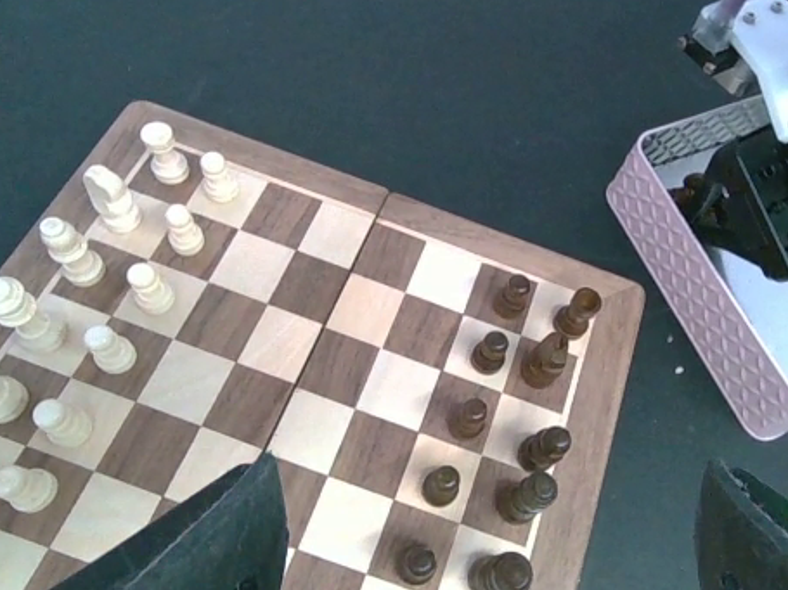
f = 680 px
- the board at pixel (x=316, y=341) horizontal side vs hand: left
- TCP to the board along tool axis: 7.6 inches
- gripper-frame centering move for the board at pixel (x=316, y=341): left by 3.2 inches / down by 3.7 inches
